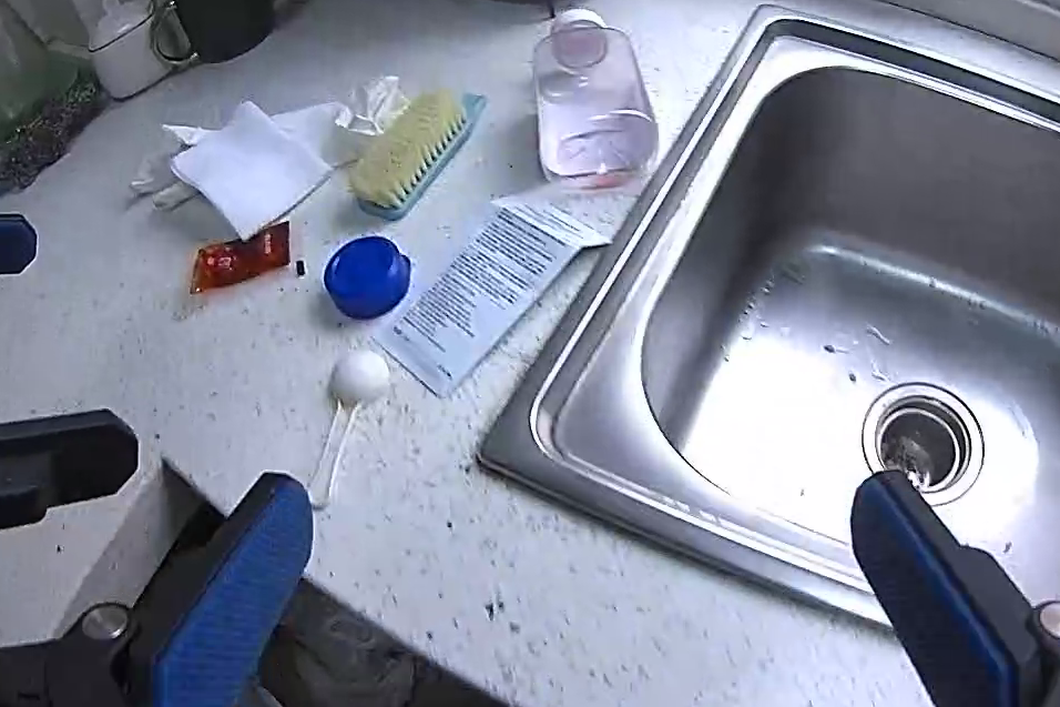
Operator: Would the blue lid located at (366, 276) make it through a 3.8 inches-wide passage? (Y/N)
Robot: Y.
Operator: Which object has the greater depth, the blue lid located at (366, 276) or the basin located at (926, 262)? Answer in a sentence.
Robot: Between the blue lid located at (366, 276) and the basin located at (926, 262), the greater distance from the camera belongs to the basin.
